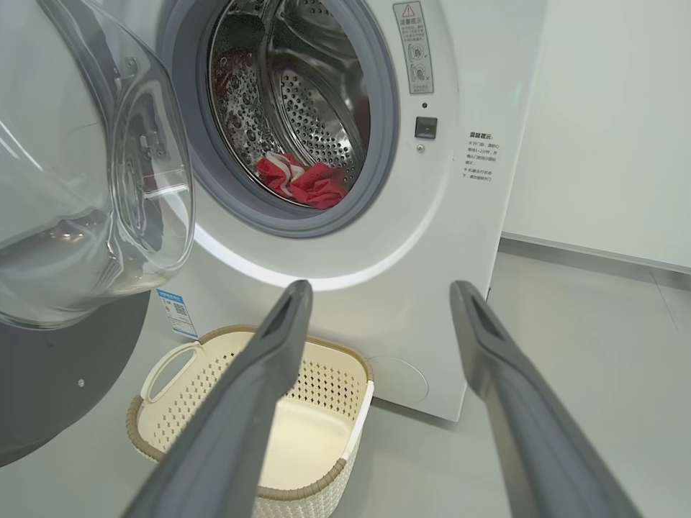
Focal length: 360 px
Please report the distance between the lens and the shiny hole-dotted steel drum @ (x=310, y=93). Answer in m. The shiny hole-dotted steel drum @ (x=310, y=93) appears at a camera distance of 0.720 m.
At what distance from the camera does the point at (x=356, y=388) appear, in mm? The point at (x=356, y=388) is at a depth of 516 mm.
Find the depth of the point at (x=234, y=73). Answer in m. In camera coordinates, the point at (x=234, y=73) has a depth of 0.638 m.
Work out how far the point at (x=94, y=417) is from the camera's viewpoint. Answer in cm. Relative to the camera, the point at (x=94, y=417) sits at a depth of 57.4 cm.
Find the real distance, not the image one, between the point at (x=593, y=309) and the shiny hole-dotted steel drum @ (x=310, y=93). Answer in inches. The distance separating the point at (x=593, y=309) and the shiny hole-dotted steel drum @ (x=310, y=93) is roughly 30.9 in.
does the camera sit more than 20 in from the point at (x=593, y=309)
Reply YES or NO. YES.
